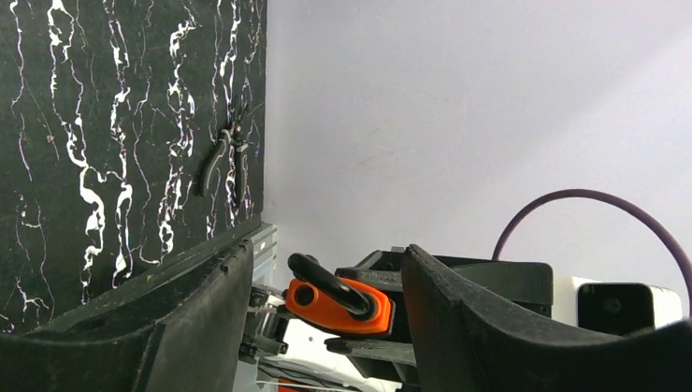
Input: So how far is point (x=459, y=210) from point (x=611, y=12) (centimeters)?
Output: 35.6 cm
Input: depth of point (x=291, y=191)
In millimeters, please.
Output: 766 mm
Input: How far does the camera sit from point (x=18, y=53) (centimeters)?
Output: 29.7 cm
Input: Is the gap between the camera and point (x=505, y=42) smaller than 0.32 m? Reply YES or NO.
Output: NO
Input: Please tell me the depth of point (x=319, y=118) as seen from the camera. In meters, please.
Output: 0.725 m
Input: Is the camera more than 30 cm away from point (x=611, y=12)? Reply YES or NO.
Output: YES
